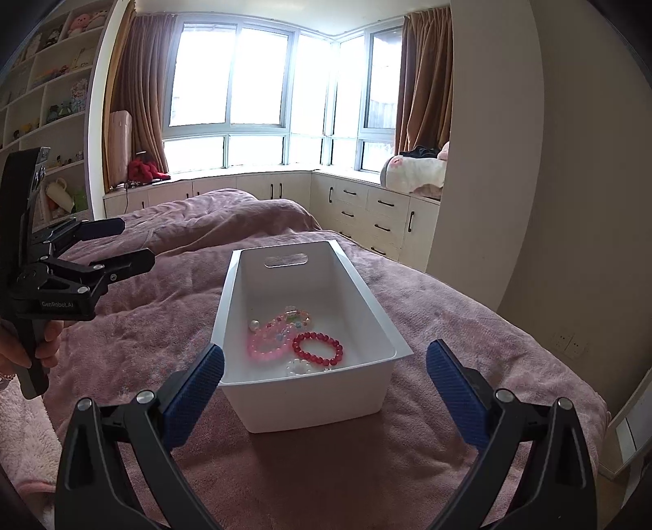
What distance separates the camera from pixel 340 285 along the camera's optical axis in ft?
1.280

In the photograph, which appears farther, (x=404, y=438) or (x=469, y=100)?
(x=469, y=100)

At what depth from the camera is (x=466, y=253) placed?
0.889m

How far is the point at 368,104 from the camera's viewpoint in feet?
6.999

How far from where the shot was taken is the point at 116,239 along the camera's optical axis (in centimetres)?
67.7

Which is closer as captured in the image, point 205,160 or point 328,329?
point 328,329

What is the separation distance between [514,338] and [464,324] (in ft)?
0.338

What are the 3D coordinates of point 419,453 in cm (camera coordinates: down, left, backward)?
(18.8, -9.6, -19.6)

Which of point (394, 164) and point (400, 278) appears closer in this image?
point (400, 278)

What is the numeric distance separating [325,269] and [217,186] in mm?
1639

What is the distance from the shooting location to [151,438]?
4.5 centimetres

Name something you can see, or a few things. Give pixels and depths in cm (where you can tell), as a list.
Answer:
- white bin [228, 294]: 29.8 cm
- pink bead bracelet [265, 342]
- red bead bracelet [318, 348]
- pink bedspread [135, 326]: 33.6 cm
- multicoloured bracelet [295, 316]
- clear flower bracelet [299, 367]

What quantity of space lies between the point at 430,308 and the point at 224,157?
2447 millimetres

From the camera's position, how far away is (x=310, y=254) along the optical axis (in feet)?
1.486

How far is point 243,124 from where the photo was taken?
83.41 inches

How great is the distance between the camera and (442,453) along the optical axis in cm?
19.5

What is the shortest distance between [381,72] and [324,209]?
157.0 cm

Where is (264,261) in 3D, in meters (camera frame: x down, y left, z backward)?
(-0.019, 0.111, -0.441)
